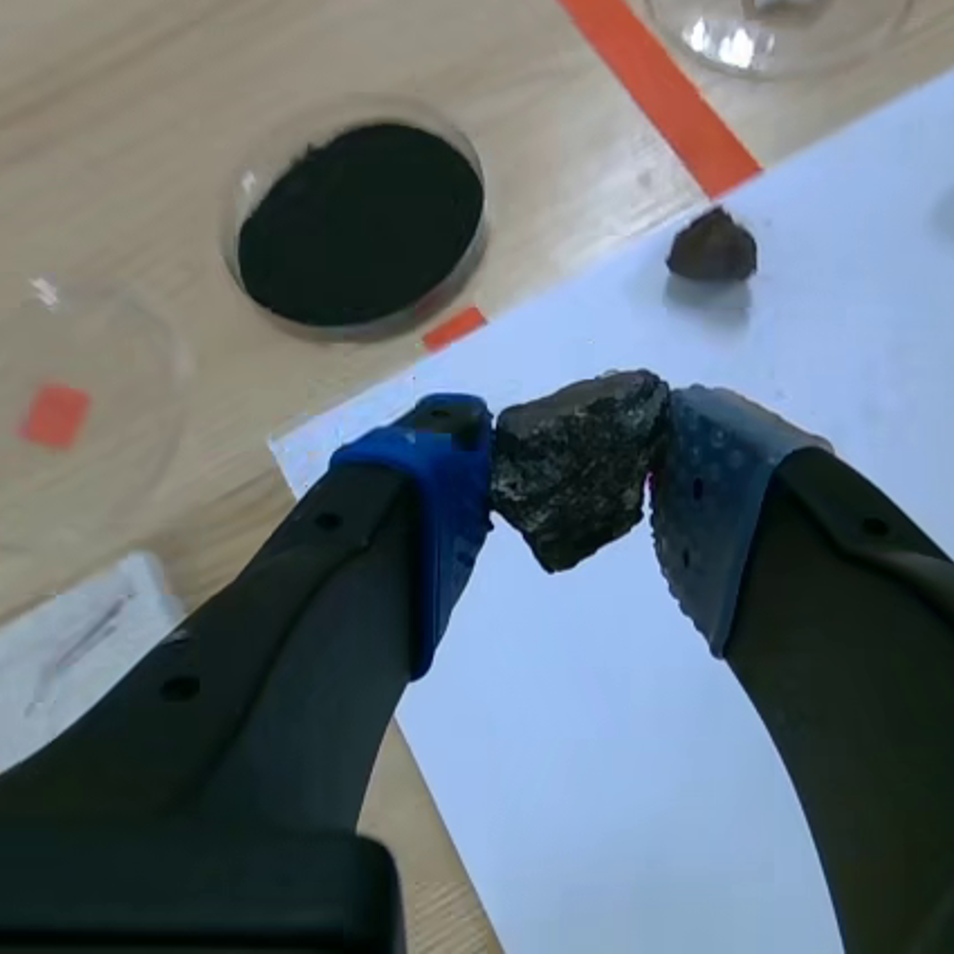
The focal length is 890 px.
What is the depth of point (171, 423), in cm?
28.1
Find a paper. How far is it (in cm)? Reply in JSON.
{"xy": [937, 393], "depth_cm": 25.2}
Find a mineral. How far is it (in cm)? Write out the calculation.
Pixel: (582, 456)
Opposite edges: (570, 565), (583, 382)
Apparent size = √((583 − 570)² + (565 − 382)²) = 183 px
Real size ≈ 2.9 cm
Distance from the camera = focal length × real size ÷ apparent size = 890 × 2.9 ÷ 183 = 14.1 cm
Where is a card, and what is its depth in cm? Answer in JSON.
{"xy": [72, 652], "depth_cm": 24.5}
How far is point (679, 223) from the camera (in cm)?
28.1
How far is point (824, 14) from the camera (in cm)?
30.1
